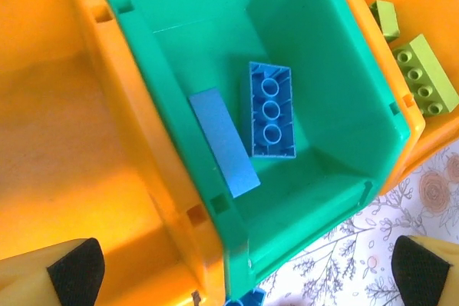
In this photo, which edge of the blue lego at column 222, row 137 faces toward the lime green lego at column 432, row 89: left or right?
right
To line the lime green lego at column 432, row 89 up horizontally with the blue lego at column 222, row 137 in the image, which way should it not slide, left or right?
right
